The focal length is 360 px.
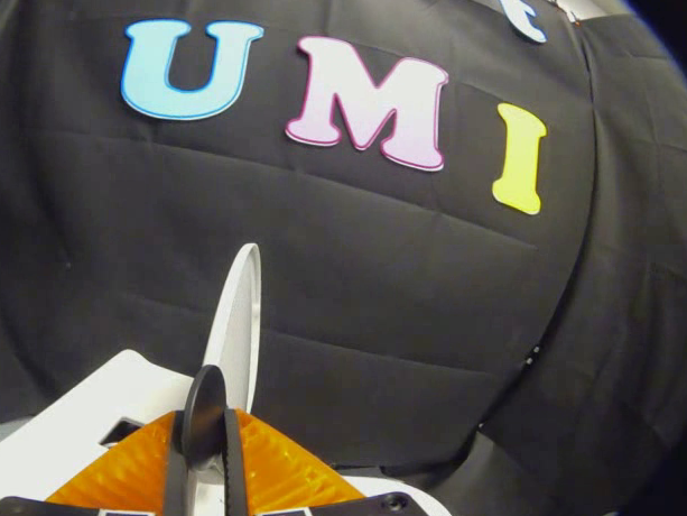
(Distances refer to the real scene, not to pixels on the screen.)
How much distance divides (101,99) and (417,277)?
945 millimetres

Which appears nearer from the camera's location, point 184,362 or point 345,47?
point 345,47

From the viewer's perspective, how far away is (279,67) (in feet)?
2.423

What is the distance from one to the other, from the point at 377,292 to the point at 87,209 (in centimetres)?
77.0

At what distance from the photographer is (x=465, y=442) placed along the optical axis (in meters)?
1.107

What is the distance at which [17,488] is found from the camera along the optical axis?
16.2cm

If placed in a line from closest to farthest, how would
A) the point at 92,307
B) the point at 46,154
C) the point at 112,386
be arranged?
the point at 112,386
the point at 46,154
the point at 92,307

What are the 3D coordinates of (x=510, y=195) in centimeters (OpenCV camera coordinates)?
(47.3, -18.2, 88.8)

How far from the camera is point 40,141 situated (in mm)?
647

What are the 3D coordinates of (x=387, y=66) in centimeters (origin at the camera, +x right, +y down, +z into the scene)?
(15.7, -52.9, 78.1)

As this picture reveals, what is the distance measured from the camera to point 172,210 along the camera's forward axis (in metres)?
0.772

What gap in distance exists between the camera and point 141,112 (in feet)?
2.297

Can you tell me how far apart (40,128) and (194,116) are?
1.444 feet

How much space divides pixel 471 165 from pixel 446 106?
0.177 meters

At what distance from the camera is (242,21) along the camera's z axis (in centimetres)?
69.3

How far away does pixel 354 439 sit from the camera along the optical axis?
102.6 centimetres

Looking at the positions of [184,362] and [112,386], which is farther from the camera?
[184,362]

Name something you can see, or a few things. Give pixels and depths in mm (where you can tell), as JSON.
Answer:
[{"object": "tank", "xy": [64, 438], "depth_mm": 278}, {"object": "lid", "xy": [233, 328]}]
